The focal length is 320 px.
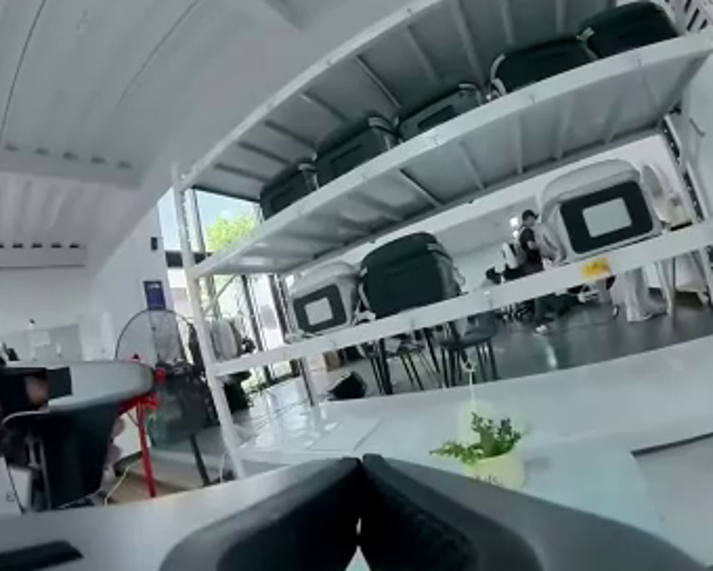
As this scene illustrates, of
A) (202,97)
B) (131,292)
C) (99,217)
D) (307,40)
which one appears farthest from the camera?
(131,292)

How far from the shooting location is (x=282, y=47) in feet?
5.757

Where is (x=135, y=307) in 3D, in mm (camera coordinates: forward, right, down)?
(4052, -3193, 288)

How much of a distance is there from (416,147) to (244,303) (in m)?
5.479

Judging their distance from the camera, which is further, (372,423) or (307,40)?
(307,40)

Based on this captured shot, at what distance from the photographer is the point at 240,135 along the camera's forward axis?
1.141 metres

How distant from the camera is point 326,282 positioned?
1.132m

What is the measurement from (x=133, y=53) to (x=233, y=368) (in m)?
2.042

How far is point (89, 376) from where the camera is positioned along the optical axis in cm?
16.9

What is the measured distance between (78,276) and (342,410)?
423.3 centimetres

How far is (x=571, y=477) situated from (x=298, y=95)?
1361mm

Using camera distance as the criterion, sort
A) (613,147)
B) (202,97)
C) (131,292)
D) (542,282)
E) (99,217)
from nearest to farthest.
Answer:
1. (542,282)
2. (613,147)
3. (202,97)
4. (99,217)
5. (131,292)

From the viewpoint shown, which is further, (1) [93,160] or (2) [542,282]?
(1) [93,160]

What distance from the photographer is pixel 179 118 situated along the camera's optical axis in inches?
86.92

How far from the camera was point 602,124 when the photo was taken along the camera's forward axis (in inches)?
33.74

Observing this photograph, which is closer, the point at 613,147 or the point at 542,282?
the point at 542,282

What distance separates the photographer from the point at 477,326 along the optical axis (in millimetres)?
2250

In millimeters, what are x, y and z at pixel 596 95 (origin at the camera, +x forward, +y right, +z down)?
(668, 649, -530)

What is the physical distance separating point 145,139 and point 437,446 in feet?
9.926

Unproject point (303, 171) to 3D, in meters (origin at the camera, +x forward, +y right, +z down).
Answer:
(1.127, -0.197, -0.421)

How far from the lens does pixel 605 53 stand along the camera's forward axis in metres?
0.629

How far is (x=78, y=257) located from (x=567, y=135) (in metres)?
5.175

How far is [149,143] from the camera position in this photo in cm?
236.7
